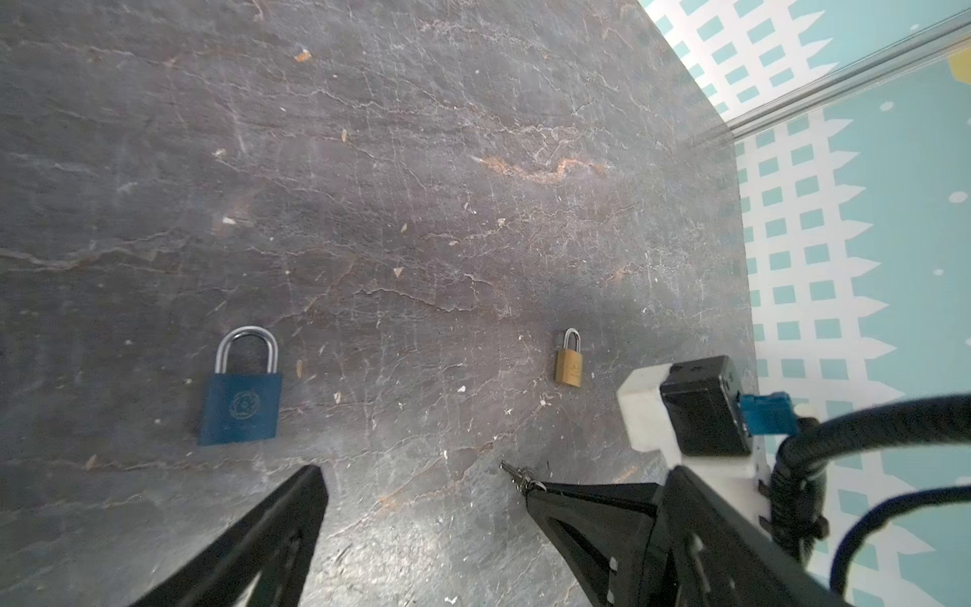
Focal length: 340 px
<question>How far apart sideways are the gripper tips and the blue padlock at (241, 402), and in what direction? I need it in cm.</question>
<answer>The left/right gap between the gripper fingers and the blue padlock at (241, 402) measures 9.7 cm left.</answer>
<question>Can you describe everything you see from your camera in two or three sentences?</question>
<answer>A blue padlock and a smaller brass-coloured padlock lie apart on a dark, scuffed surface with pale crack-like lines and light specks. Dark gripper fingers show at the bottom edge, and at the lower right there is a black and white device with dark cables. Behind it on the right is a pale teal panel with a white picket-fence-like pattern.</answer>
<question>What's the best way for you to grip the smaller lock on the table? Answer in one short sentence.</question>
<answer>Close your fingers across the sides of its brass-coloured body, rather than on the thin shackle.</answer>
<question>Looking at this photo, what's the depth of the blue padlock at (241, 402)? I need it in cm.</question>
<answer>Measured from the camera, the blue padlock at (241, 402) is 13.2 cm away.</answer>
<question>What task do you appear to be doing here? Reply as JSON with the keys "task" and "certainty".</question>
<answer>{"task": "possibly picking up or moving padlocks on a tabletop", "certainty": "low"}</answer>
